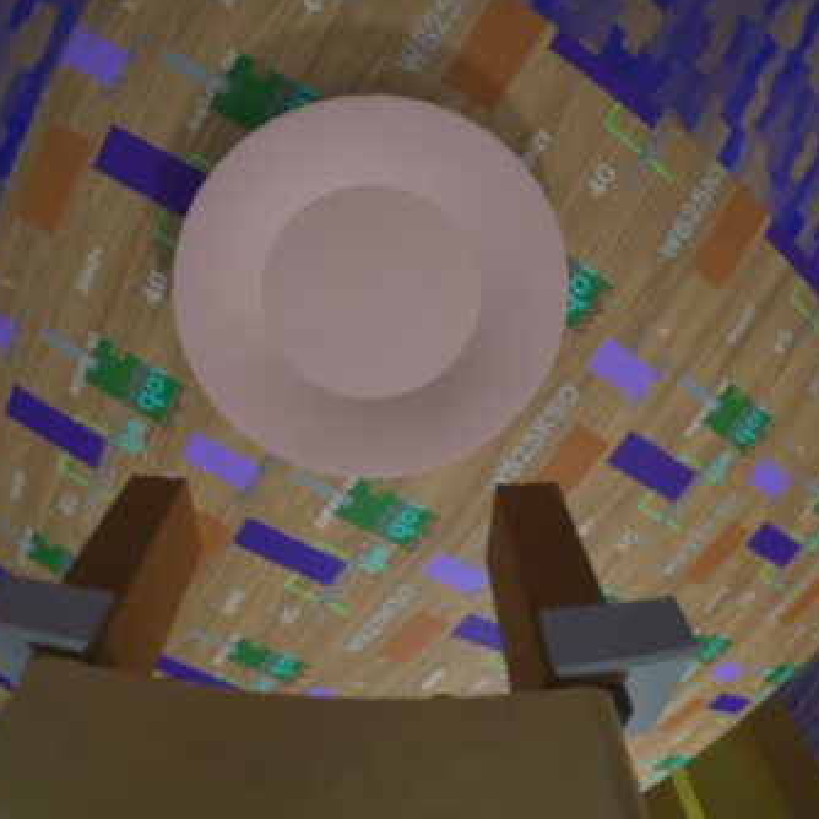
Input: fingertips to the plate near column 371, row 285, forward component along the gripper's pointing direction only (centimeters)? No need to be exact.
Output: Close to 18 centimeters.
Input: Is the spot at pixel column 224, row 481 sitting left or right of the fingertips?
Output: Going by the photo, left.
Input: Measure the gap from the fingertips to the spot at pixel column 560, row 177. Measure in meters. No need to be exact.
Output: I estimate 0.22 meters.
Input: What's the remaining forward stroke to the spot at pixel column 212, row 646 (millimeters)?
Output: Close to 172 millimeters.
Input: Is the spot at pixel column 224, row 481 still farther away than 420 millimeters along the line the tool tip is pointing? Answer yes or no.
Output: No.
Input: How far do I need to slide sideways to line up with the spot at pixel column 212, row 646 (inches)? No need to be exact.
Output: 5 inches to the left, roughly.
